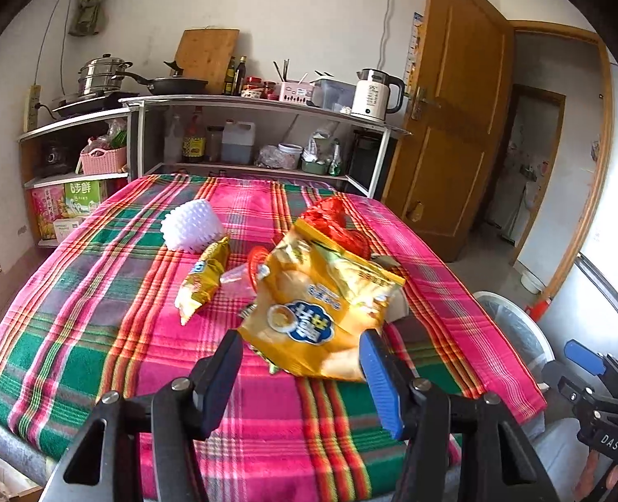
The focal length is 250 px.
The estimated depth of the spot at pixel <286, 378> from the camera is 159 millimeters.
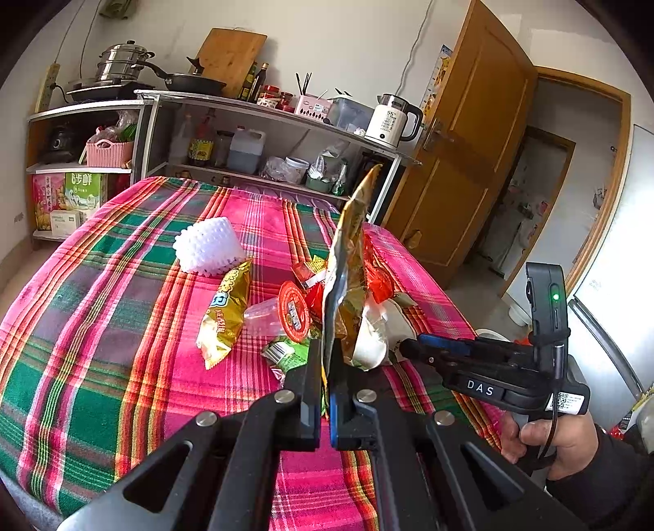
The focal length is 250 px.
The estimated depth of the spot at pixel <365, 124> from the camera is 1001 millimeters.
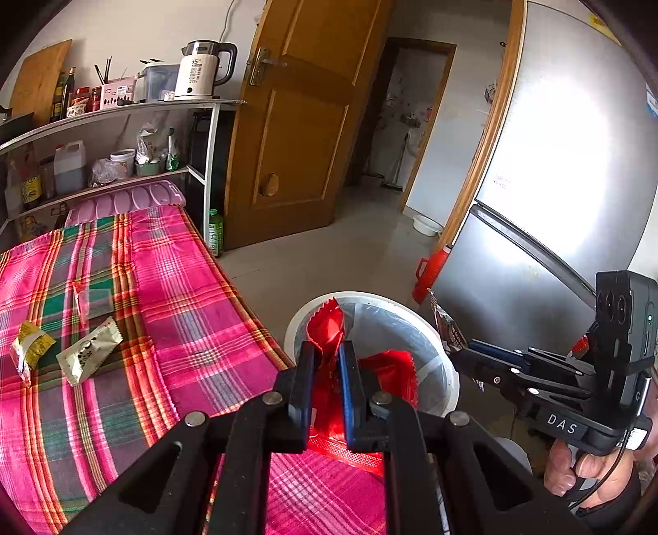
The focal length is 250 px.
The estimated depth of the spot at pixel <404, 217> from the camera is 2382 millimeters.
